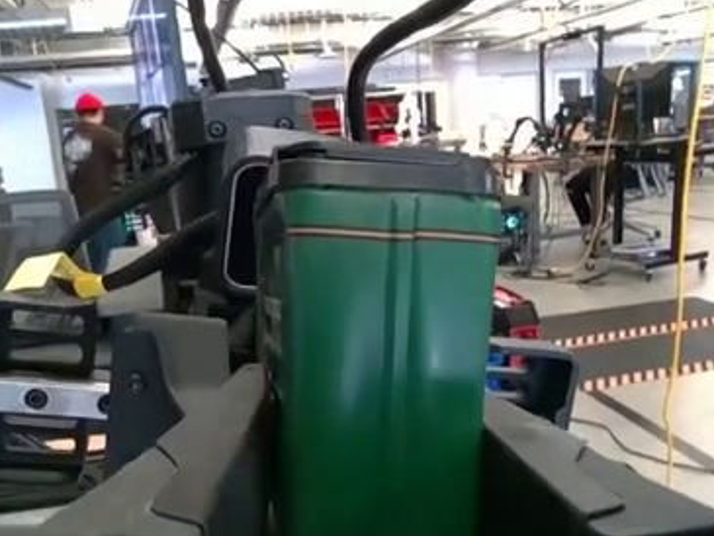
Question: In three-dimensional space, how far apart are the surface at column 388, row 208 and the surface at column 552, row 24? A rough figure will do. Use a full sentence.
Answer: Measured in 3D, the distance from the surface at column 388, row 208 to the surface at column 552, row 24 is 6.7 m.

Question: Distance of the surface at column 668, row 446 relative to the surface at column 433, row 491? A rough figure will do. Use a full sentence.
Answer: A straight line from the surface at column 433, row 491 to the surface at column 668, row 446 would be 3.2 m long.

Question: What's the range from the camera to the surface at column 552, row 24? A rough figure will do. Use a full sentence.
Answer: Looking through the camera, the surface at column 552, row 24 is about 6.1 m away.

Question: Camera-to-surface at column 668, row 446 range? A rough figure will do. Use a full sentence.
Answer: Relative to the camera, the surface at column 668, row 446 sits at a depth of 2.9 m.

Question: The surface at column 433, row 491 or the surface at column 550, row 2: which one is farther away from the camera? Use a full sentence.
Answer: Between the surface at column 433, row 491 and the surface at column 550, row 2, the more distant from the lens is the surface at column 550, row 2.

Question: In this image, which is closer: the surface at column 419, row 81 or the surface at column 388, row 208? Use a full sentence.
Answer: Depth-wise, of the surface at column 419, row 81 and the surface at column 388, row 208, the nearer is the surface at column 388, row 208.

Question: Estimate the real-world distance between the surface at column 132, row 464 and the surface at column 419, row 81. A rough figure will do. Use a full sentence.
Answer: The surface at column 132, row 464 and the surface at column 419, row 81 are 6.3 m apart.

